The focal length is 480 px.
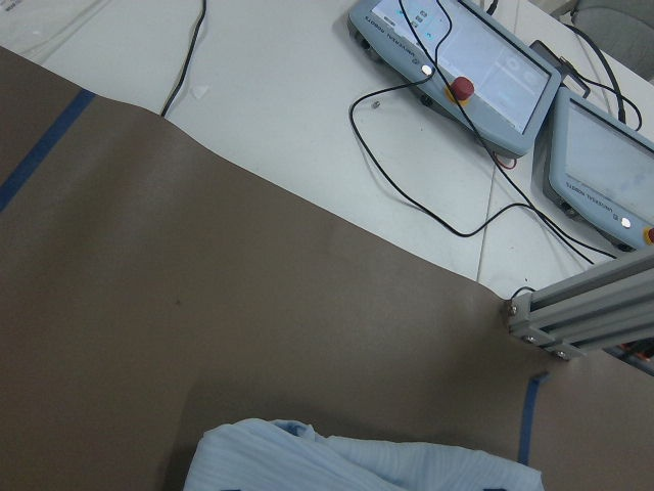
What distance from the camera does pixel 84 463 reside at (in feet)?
0.815

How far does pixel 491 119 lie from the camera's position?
62.4cm

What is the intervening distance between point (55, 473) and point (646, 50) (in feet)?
5.507

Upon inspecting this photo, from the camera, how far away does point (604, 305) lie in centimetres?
32.2

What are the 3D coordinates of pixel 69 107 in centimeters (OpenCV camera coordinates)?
(-17.5, -9.6, 32.3)

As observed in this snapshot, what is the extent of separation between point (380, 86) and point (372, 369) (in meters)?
0.405

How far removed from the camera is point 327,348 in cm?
32.9

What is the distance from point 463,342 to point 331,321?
0.370 ft

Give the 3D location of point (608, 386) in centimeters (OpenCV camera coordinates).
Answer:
(24.8, 12.2, 41.9)

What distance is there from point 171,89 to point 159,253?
248 millimetres

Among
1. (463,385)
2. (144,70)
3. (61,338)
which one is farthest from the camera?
(144,70)

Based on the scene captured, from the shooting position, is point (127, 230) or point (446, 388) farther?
point (446, 388)

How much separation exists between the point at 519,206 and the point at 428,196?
14.3 centimetres

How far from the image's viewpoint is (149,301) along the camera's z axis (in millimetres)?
294

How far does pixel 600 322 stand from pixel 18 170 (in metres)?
0.403

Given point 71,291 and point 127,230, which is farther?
point 127,230

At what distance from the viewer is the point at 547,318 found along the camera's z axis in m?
0.360

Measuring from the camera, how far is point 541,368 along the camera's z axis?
39.4cm

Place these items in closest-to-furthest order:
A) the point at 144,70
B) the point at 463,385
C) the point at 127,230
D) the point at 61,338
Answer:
the point at 61,338 → the point at 127,230 → the point at 463,385 → the point at 144,70

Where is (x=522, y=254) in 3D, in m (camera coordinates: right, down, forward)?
(0.244, 0.007, 0.594)

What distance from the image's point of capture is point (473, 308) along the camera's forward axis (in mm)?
391

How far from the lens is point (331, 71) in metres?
0.589
